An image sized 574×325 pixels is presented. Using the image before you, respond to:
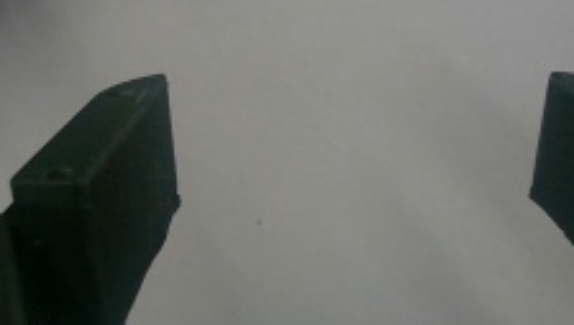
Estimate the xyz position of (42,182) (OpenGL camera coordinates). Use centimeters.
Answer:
(-3.0, -0.2, -7.1)

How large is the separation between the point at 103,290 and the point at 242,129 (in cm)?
15.8

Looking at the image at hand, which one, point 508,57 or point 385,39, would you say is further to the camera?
point 385,39

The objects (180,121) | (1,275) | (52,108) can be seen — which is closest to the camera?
(1,275)

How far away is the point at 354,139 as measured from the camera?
211mm

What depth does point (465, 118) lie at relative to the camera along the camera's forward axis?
198 mm

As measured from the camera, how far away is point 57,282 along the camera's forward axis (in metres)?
0.075

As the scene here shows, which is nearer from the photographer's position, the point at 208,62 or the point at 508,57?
the point at 508,57

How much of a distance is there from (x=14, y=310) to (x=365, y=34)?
7.54 inches

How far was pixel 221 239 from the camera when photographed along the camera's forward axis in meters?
0.214

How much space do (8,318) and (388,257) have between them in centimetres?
14.4

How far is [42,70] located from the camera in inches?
11.48

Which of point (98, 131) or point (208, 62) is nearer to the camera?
point (98, 131)

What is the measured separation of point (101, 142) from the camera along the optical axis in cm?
8.0

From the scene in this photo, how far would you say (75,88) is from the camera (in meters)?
0.277

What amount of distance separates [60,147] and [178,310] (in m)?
0.141

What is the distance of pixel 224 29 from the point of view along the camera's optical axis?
0.847ft

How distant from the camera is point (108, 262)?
7.8cm

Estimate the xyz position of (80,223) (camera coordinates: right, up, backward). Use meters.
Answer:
(-0.026, -0.008, -0.072)

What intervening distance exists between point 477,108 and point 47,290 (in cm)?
16.2

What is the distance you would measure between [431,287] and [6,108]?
0.749ft

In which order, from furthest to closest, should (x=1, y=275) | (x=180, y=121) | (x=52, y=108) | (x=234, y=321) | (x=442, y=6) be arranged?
(x=52, y=108) → (x=180, y=121) → (x=442, y=6) → (x=234, y=321) → (x=1, y=275)

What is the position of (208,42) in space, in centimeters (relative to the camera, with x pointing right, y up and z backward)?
(-3.6, 5.6, -25.9)
